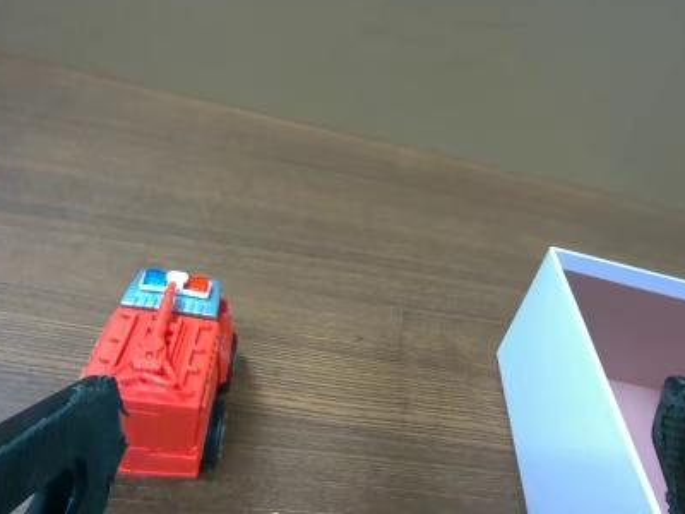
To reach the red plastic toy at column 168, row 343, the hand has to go left.
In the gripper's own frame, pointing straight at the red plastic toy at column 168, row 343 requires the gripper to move down.
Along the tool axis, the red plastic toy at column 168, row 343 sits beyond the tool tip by 10 cm.
